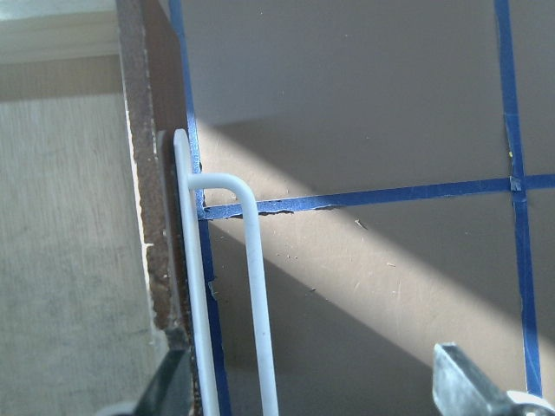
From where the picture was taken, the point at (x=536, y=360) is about 294 mm away.
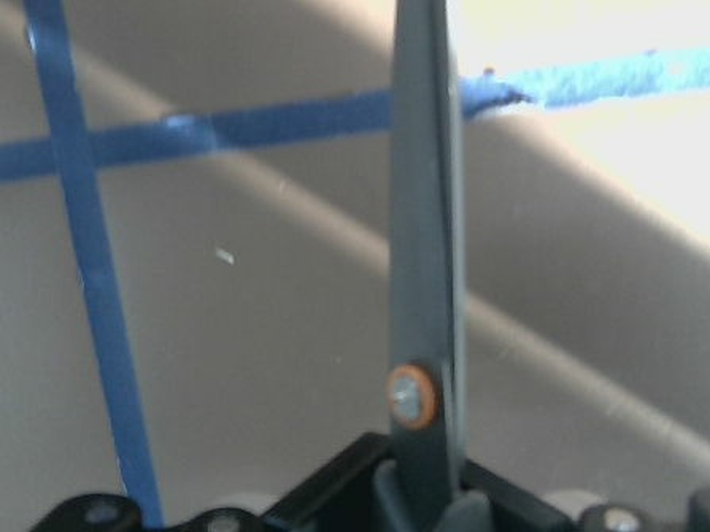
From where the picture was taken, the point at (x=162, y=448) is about 203 mm away.
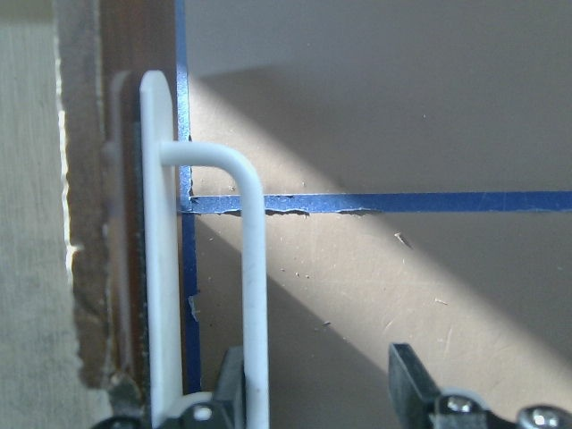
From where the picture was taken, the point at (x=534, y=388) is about 211 mm away.
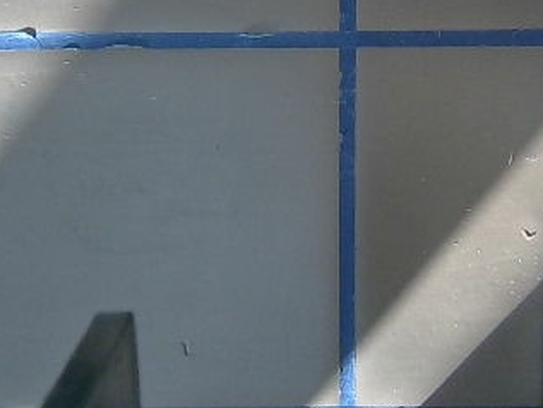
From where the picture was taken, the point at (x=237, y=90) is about 472 mm away.
